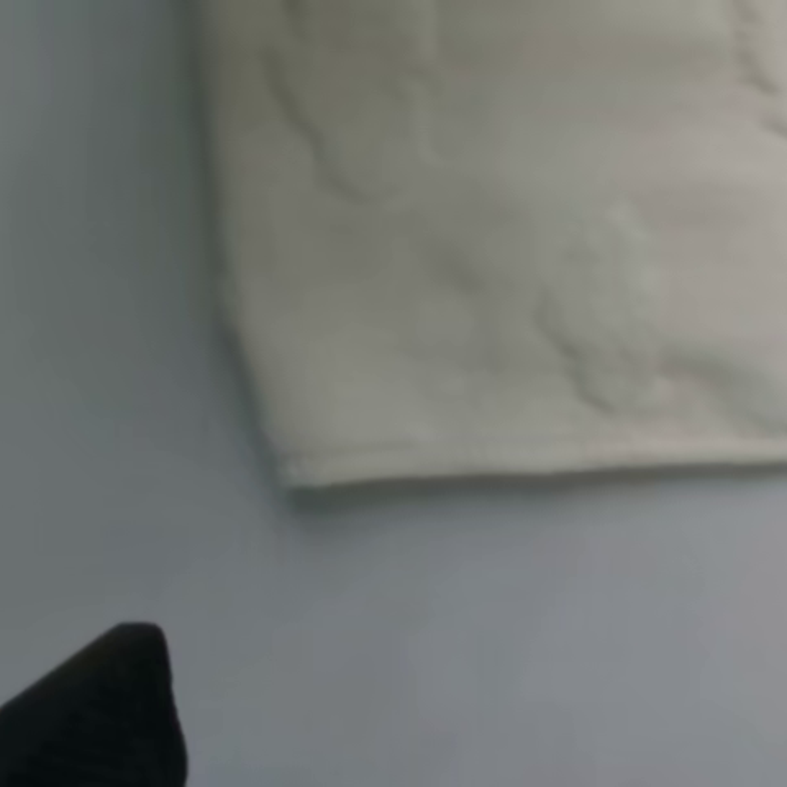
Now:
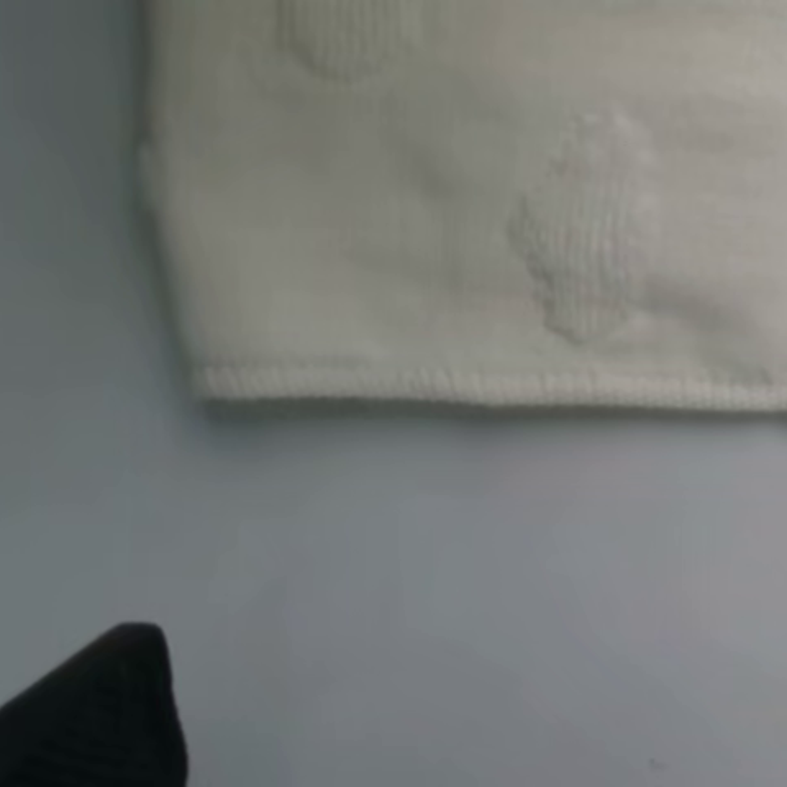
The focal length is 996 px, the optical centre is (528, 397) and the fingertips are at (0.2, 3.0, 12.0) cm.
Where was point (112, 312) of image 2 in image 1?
[205, 417]
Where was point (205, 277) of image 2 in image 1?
[280, 379]
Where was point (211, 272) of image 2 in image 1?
[284, 374]
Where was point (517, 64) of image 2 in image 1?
[520, 172]
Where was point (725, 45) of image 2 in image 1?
[695, 132]
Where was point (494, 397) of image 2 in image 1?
[541, 465]
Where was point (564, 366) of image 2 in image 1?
[601, 432]
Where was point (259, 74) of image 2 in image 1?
[306, 199]
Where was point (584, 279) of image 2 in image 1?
[607, 353]
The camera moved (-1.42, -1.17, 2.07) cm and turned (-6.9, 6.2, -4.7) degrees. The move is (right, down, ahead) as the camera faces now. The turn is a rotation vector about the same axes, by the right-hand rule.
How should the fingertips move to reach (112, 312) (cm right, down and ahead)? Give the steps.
Same point in image 1: (205, 417)
Lens distortion: small
Corrected for the turn = (205, 417) rotated by (6.9, -6.2, 4.7) degrees = (83, 262)
Shift in y = 262 − 312 = -50 px
Pixels from centre = 262 − 397 = -135 px
Depth = (focal length × move down − pixels from centre × move ahead) / shift = (996 × (-1.17) − (-135) × 2.07) / (-50) = (-1165.32 − (-279.45)) / (-50) = -885.87 / (-50) = 17.7 cm
Right of the camera = (x − centre x) × depth / focal length = (112 − 528) × 17.7 / 996 = -7.4 cm
Down from the camera = (y − centre y) × depth / focal length = (312 − 397) × 17.7 / 996 = -1.5 cm
From the fingertips = (right, down, depth) − fingertips = (-7.4, -1.5, 17.7) − (0.2, 3.0, 12.0) = (-7.6, -4.5, 5.7) cm
Is that point where the fingertips would close? no
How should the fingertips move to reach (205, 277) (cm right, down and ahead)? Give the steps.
Same point in image 1: (280, 379)
Lens distortion: small
Corrected for the turn = (280, 379) rotated by (6.9, -6.2, 4.7) degrees = (166, 230)
Shift in y = 230 − 277 = -47 px
Pixels from centre = 230 − 397 = -167 px
Depth = (focal length × move down − pixels from centre × move ahead) / shift = (996 × (-1.17) − (-167) × 2.07) / (-47) = (-1165.32 − (-345.69)) / (-47) = -819.63 / (-47) = 17.4 cm
Right of the camera = (x − centre x) × depth / focal length = (205 − 528) × 17.4 / 996 = -5.6 cm
Down from the camera = (y − centre y) × depth / focal length = (277 − 397) × 17.4 / 996 = -2.1 cm
From the fingertips = (right, down, depth) − fingertips = (-5.6, -2.1, 17.4) − (0.2, 3.0, 12.0) = (-5.8, -5.1, 5.4) cm
Is that point where the fingertips would close? no
